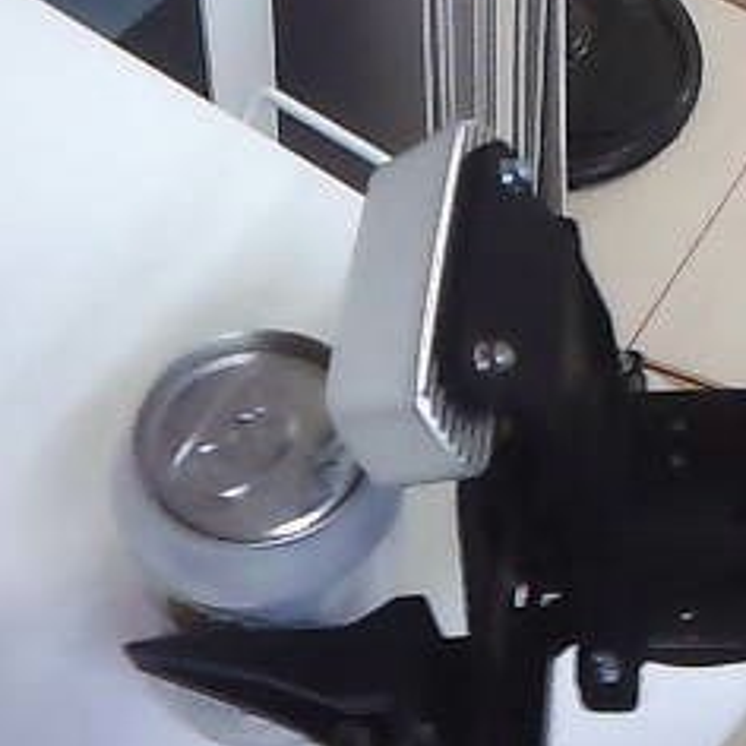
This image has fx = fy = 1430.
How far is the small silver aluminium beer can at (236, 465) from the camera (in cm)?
31.6
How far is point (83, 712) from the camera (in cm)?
38.8
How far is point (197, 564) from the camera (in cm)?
30.2
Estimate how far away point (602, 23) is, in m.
1.609
